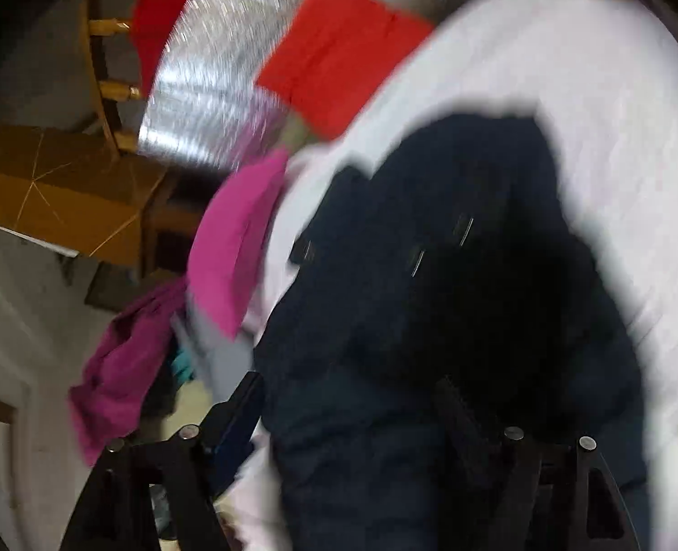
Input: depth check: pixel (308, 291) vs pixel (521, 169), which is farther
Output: Pixel (308, 291) is the farther one.
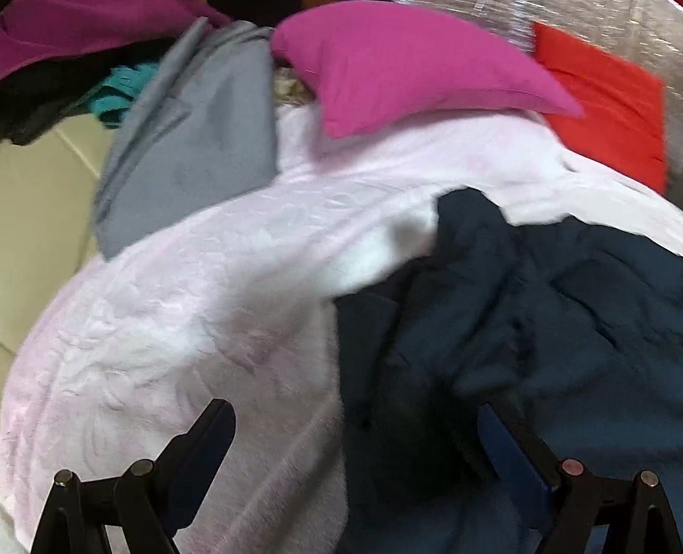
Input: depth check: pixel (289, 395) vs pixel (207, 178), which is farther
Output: Pixel (207, 178) is the farther one.
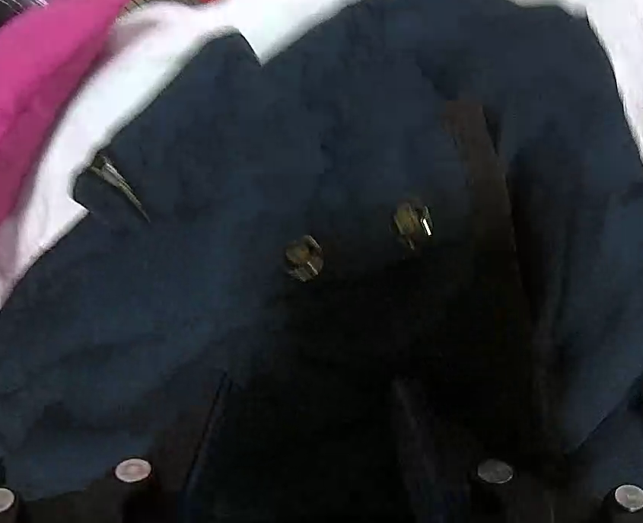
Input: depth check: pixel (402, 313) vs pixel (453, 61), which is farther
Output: Pixel (453, 61) is the farther one.
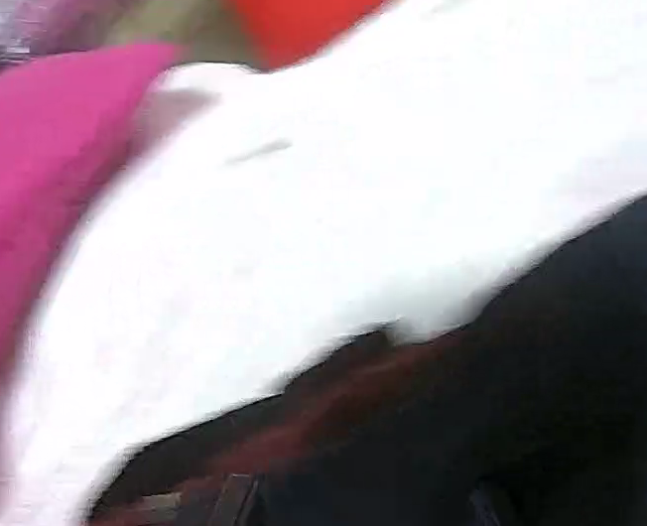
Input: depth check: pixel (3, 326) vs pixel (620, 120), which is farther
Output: Pixel (3, 326) is the farther one.
